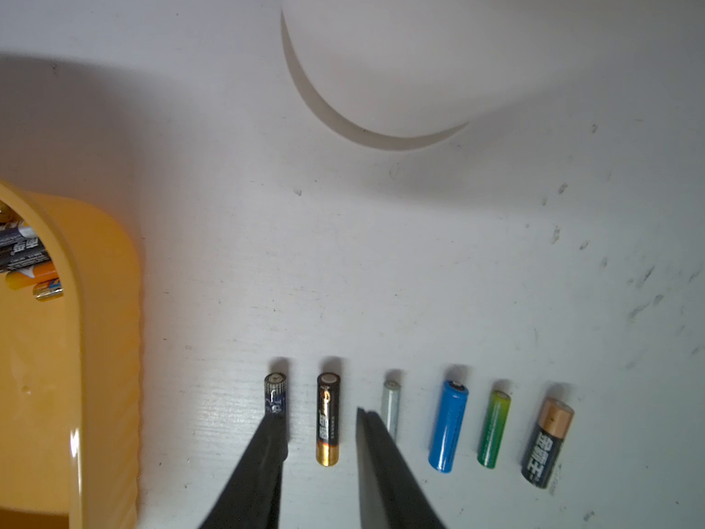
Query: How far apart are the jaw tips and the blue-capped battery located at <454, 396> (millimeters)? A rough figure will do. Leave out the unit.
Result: 118
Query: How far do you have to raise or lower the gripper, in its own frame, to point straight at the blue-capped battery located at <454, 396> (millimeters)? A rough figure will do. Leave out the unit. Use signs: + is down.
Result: 61
